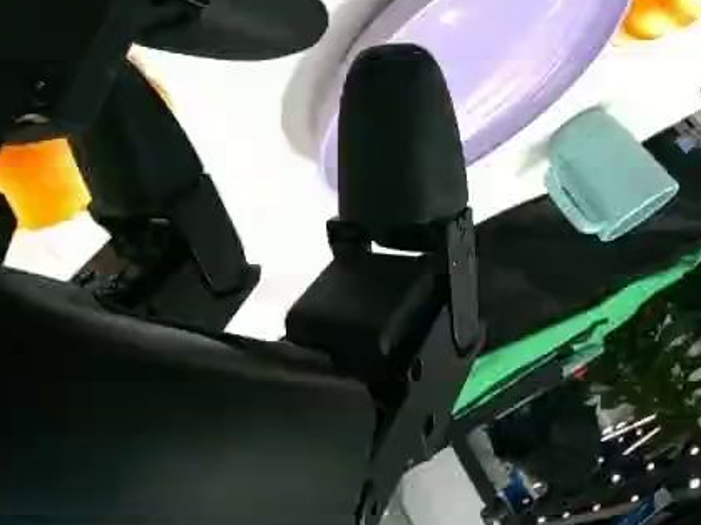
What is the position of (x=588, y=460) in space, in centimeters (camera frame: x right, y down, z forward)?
(95.0, 79.3, 260.9)

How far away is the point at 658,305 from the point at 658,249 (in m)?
3.076

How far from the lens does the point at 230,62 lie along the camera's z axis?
256 millimetres

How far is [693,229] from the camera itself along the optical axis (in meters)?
1.115

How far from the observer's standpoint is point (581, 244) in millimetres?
1021

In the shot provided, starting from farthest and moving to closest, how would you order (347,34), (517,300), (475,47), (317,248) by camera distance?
(517,300) → (317,248) → (475,47) → (347,34)

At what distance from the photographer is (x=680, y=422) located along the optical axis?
3.849 m

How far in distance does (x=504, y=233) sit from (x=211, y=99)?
2.530 ft

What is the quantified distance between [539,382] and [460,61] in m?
1.063

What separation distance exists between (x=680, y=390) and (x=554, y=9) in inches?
159.59

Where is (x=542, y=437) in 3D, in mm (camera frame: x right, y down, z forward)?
(768, 697, 2613)

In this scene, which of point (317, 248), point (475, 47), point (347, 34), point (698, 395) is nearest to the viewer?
point (347, 34)

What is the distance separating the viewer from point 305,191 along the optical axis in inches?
15.07

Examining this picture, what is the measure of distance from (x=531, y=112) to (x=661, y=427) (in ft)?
13.477

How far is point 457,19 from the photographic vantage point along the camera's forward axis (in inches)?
12.24

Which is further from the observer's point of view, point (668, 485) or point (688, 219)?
point (668, 485)

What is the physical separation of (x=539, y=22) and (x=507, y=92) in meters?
0.053

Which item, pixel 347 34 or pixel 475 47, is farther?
pixel 475 47

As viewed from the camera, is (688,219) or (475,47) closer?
(475,47)

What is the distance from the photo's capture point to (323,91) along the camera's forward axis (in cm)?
30.5

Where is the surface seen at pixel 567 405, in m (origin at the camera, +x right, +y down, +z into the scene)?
(0.899, 0.590, 2.694)

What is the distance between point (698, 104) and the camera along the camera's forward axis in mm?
712

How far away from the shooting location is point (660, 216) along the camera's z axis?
43.37 inches
